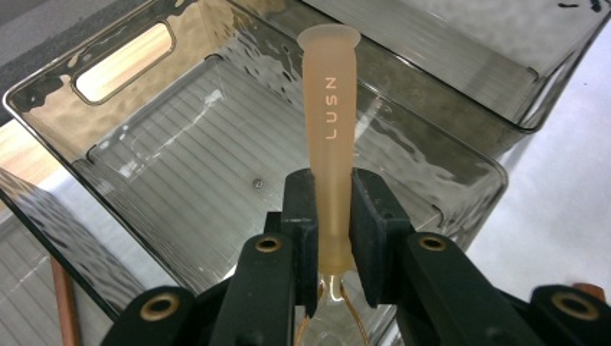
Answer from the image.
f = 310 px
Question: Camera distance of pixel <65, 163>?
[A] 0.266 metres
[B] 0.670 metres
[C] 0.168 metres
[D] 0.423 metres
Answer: [C] 0.168 metres

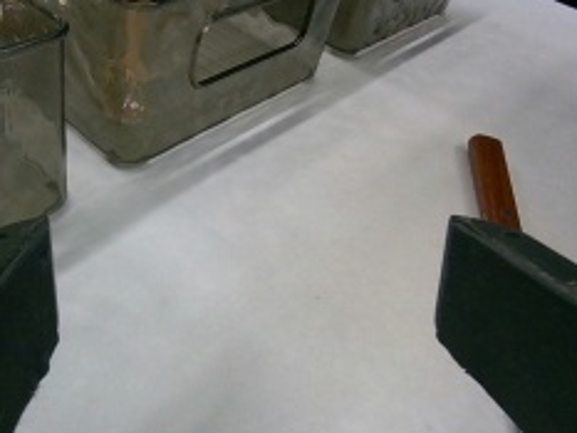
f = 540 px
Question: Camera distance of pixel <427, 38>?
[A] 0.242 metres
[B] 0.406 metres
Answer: [B] 0.406 metres

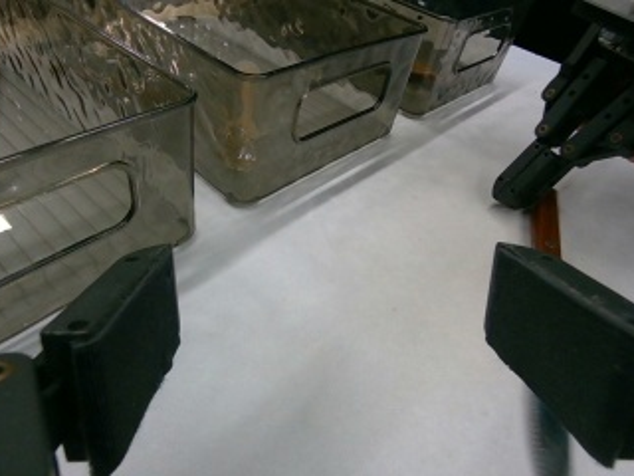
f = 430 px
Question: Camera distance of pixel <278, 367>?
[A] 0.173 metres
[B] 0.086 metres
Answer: [A] 0.173 metres

